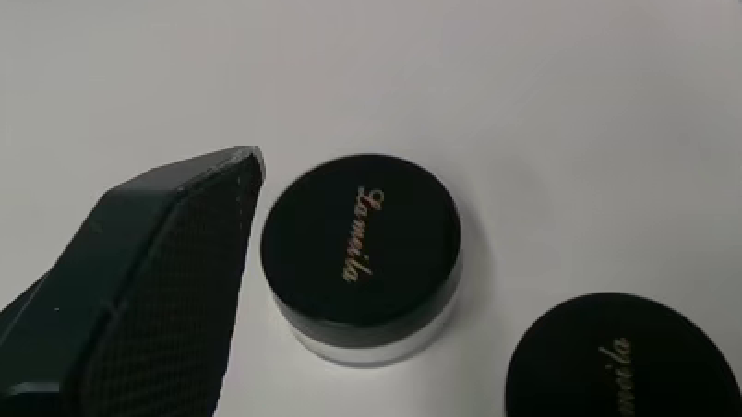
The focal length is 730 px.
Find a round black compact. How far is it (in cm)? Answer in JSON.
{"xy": [362, 268], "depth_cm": 19.0}
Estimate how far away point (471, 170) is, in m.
0.240
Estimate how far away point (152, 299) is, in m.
0.066
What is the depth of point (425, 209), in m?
0.202
